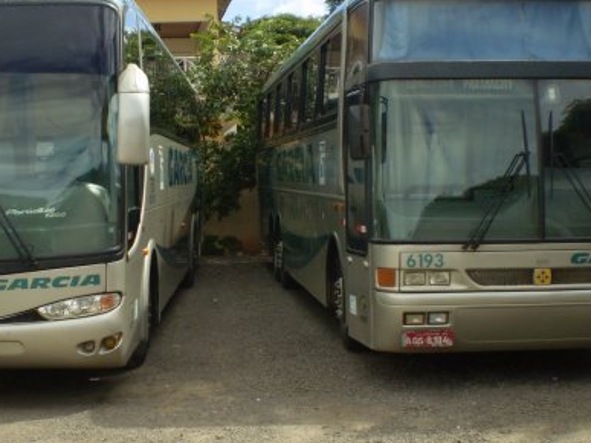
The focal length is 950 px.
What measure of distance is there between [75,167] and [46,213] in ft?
1.31

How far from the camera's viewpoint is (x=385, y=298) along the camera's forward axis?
744cm

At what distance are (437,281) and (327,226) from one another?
93.6 inches

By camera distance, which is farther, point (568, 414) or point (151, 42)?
point (151, 42)

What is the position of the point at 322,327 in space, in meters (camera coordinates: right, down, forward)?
(0.31, 1.19, 10.75)

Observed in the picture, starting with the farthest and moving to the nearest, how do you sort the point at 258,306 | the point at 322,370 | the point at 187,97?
the point at 187,97 > the point at 258,306 > the point at 322,370

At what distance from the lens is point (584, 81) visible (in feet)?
25.1

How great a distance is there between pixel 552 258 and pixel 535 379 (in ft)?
3.72

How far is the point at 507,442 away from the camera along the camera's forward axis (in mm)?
6244

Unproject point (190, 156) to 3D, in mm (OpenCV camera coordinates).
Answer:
(-1622, -1000, 14633)

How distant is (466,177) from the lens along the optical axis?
7482 millimetres

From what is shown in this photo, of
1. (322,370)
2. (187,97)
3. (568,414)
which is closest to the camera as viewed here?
(568,414)

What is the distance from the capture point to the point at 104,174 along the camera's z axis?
7008mm

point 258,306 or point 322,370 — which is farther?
point 258,306

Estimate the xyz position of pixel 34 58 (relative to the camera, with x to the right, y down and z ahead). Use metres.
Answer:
(-1.95, -1.21, 7.02)

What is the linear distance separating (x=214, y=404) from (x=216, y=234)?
12.6 metres

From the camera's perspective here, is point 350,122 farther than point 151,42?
No

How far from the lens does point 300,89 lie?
455 inches

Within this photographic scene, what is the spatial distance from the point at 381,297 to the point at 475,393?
41.9 inches

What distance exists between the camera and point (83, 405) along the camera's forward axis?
289 inches

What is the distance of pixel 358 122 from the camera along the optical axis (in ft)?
24.6

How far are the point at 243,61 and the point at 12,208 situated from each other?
12719mm

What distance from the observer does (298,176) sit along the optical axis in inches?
455
